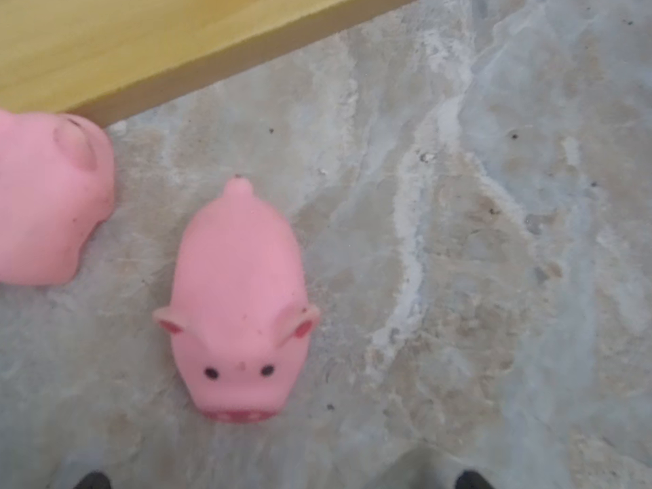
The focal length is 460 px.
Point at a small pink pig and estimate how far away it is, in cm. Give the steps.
Pixel: (34, 198)
Endpoints: (22, 284), (40, 113)
Apparent size = sqrt((40 - 22)^2 + (284 - 113)^2) = 172 px
True size: about 3.9 cm
Distance from the camera = focal length * true size / apparent size = 460 * 3.9 / 172 = 10.4 cm
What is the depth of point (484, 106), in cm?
15.3
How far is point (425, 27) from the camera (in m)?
0.168
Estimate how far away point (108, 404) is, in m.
0.109
